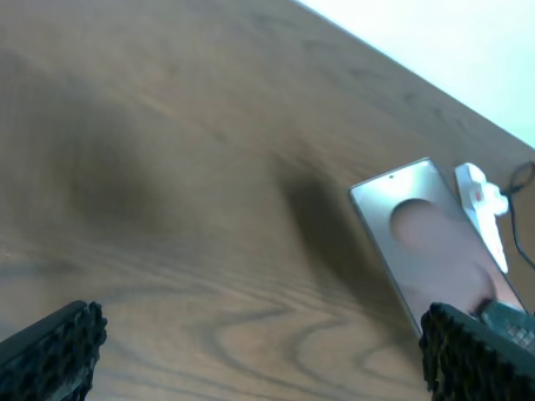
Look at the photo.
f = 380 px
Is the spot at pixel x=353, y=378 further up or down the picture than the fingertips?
down
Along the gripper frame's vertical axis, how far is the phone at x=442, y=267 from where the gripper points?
down: 0.104 m
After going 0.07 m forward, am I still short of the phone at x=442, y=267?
yes
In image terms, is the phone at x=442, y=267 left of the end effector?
no
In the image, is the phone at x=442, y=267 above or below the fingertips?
above
